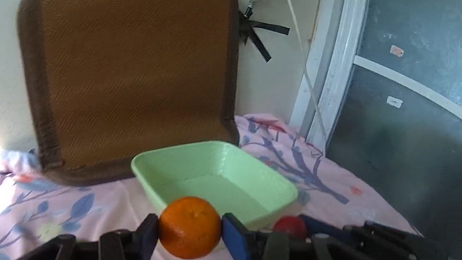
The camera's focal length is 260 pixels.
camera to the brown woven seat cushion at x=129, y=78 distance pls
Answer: Approximately 39.6 centimeters.
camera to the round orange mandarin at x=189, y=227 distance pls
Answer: Approximately 13.5 centimeters.
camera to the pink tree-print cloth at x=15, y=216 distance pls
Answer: Approximately 26.0 centimeters.
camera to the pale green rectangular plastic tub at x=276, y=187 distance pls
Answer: Approximately 33.9 centimeters.
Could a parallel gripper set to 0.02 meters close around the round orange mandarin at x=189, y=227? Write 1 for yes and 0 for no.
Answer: 0
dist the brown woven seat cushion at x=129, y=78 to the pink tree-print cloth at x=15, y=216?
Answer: Approximately 27.2 centimeters.
